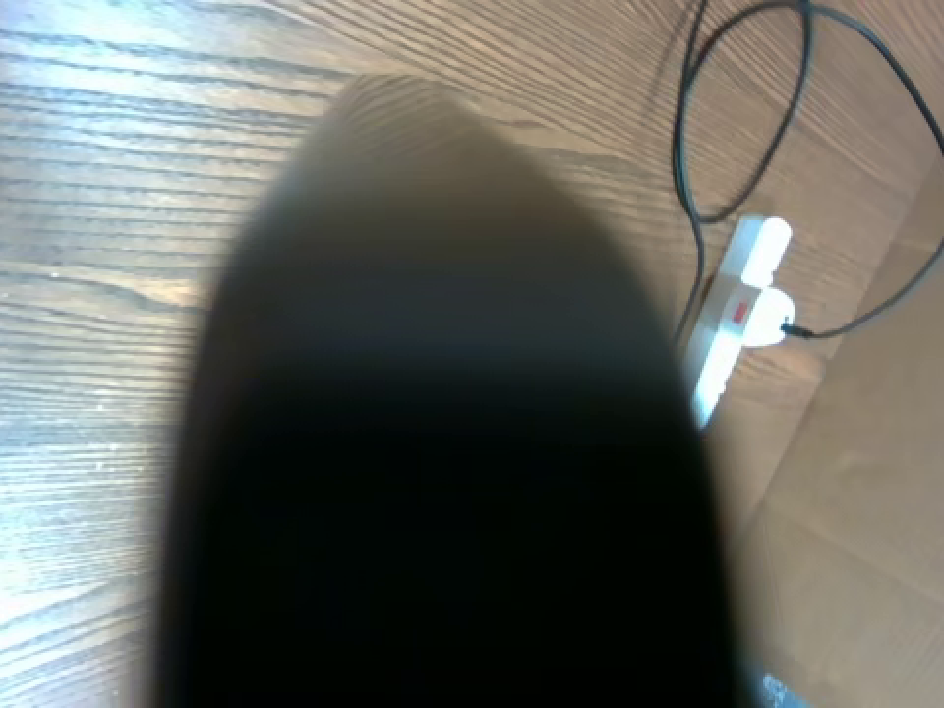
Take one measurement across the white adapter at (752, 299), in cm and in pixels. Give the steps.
Actual size ≈ 19.5 cm
Edges: (698, 423), (786, 225)
Apparent size = √((786 − 698)² + (423 − 225)²) = 217 px
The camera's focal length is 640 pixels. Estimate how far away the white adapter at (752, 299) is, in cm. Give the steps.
Depth = focal length × actual size / apparent size = 640 × 19.5 / 217 = 57.5 cm
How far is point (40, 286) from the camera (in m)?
0.254
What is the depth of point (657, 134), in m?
0.441
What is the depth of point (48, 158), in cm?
23.8
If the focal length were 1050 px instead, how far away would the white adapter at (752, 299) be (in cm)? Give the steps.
Depth = focal length × actual size / apparent size = 1050 × 19.5 / 217 = 94.4 cm
